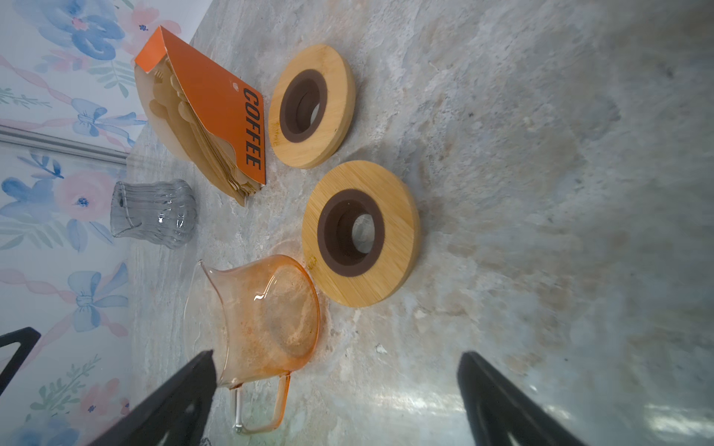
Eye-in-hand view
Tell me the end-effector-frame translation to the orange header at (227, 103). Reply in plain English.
0.111 m to the left, 0.075 m up and 0.222 m forward, relative to the hand.
